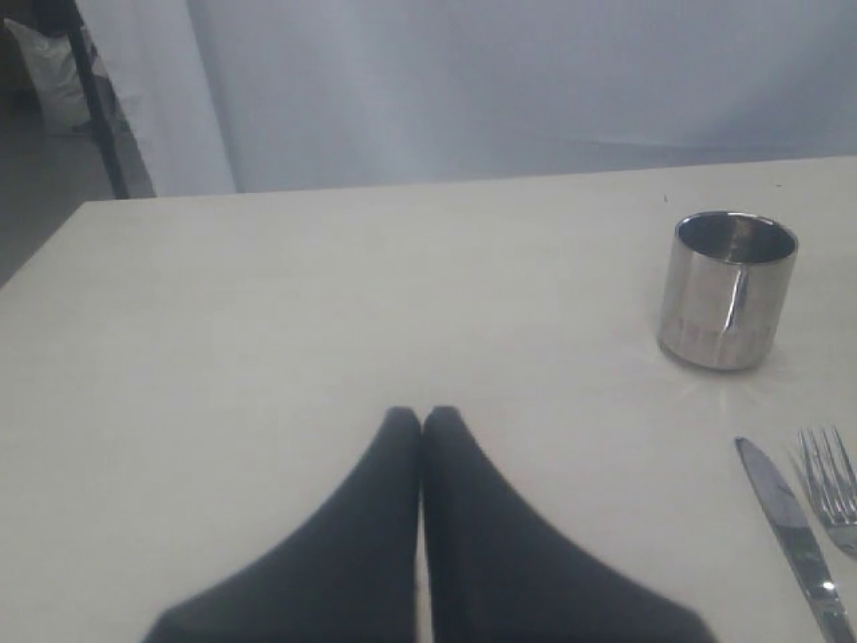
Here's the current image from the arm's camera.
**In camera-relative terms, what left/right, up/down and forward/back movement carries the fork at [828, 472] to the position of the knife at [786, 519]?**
33 mm to the left, 16 mm down and 23 mm back

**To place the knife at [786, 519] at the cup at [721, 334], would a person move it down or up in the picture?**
up

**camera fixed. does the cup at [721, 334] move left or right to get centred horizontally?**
left

